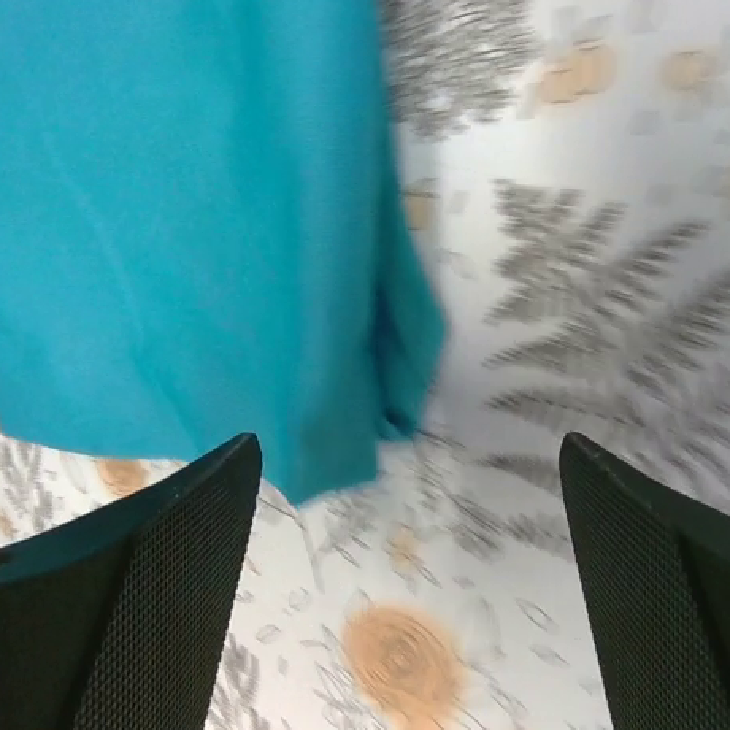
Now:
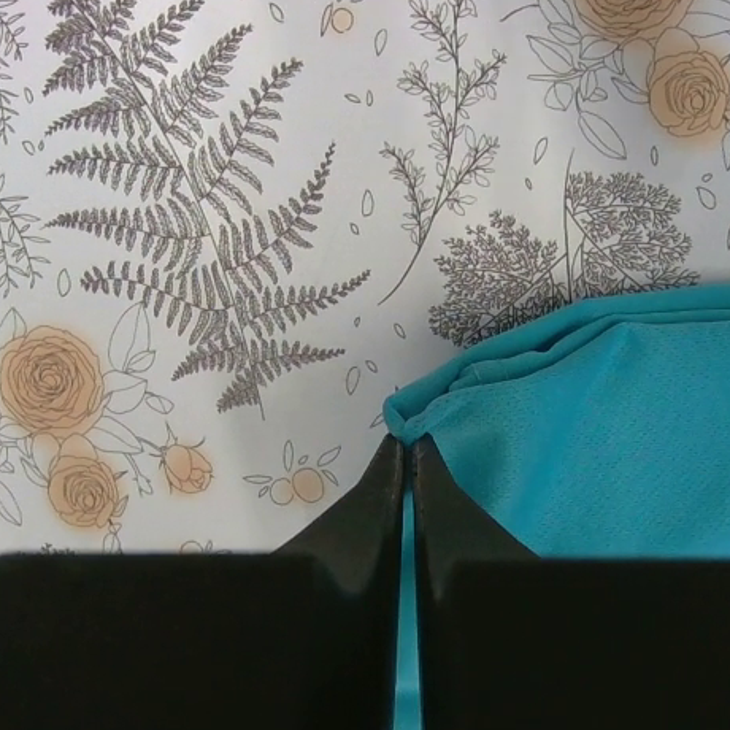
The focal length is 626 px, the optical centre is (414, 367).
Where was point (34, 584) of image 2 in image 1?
on the gripper
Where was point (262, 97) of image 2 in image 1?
out of view
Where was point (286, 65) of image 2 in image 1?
out of view
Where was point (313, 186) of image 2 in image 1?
out of view
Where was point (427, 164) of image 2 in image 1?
out of view
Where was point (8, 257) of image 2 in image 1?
out of view
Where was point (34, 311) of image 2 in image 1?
out of view
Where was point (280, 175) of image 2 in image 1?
out of view
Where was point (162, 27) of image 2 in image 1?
out of view
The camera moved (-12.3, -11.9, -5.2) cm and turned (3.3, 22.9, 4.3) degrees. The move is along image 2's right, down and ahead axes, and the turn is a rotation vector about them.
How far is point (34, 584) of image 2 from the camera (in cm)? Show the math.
In image 1: it moves with the camera, so can't triangulate
Depth by eye ≈ 3.3 cm
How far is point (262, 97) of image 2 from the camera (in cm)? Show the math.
In image 1: out of view, so can't triangulate
Depth by eye ≈ 20.4 cm
